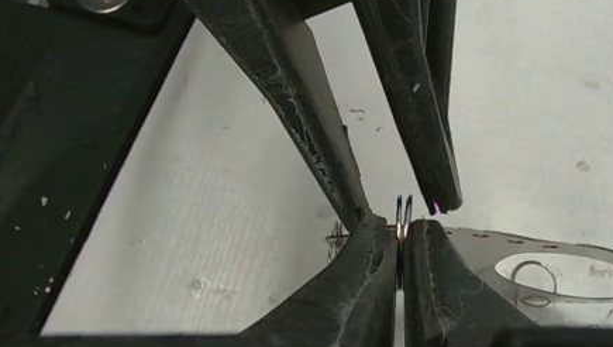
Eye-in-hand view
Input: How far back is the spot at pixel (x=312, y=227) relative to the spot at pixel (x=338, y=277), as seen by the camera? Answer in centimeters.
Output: 21.3 centimeters.
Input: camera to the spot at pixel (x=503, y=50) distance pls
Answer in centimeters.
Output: 36.2 centimeters.
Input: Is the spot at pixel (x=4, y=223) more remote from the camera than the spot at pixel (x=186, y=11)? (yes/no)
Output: No.
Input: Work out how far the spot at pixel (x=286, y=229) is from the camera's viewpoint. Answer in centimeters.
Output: 31.6 centimeters.
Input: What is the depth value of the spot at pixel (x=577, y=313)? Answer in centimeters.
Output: 29.0 centimeters.
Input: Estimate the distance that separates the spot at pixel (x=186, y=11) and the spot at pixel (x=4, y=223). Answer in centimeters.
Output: 15.1 centimeters.
